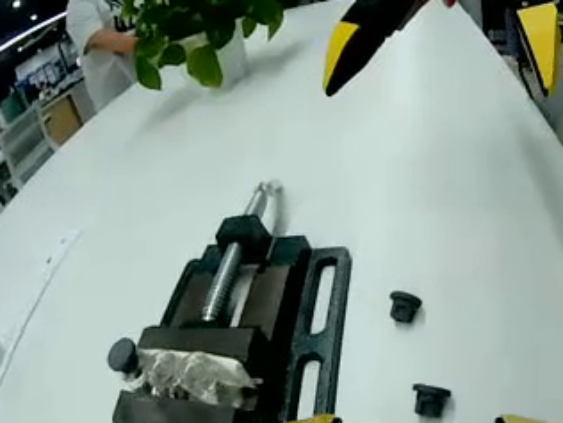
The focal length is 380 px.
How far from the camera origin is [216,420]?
146 mm

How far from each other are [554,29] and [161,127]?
2.183 feet

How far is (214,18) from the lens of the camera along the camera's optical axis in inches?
25.24

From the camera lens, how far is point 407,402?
0.528 ft

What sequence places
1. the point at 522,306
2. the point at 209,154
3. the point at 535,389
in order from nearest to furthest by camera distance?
the point at 535,389 → the point at 522,306 → the point at 209,154

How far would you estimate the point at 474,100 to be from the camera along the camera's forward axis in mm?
395

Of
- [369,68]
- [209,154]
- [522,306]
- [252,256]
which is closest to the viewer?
[522,306]

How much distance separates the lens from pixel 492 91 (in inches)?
15.98

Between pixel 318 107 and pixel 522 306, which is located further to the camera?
pixel 318 107

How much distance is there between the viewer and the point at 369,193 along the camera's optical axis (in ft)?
1.002

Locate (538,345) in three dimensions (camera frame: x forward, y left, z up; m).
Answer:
(0.153, -0.131, -0.069)

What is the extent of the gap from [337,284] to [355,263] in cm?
2.6

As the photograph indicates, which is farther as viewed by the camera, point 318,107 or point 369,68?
point 369,68

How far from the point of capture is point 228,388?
0.161 m

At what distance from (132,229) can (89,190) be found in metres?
0.248

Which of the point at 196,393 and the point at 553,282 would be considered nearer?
the point at 196,393

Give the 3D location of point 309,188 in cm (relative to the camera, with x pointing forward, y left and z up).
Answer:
(34.2, -2.5, 2.1)

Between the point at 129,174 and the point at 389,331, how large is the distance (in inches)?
19.27

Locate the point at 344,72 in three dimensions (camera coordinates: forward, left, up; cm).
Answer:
(22.3, -3.4, 8.7)

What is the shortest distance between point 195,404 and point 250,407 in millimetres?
27

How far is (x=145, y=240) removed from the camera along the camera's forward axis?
37.8 cm

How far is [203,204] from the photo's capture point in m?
0.388

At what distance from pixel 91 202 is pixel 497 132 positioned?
0.555 m
